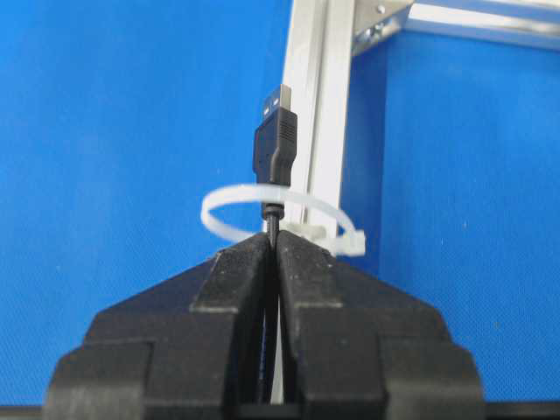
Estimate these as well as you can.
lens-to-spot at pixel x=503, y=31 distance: 285 mm
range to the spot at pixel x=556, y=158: 272 mm
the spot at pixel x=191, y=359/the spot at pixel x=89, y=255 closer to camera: the spot at pixel x=191, y=359
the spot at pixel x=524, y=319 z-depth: 237 mm
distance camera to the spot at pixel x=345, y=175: 261 mm
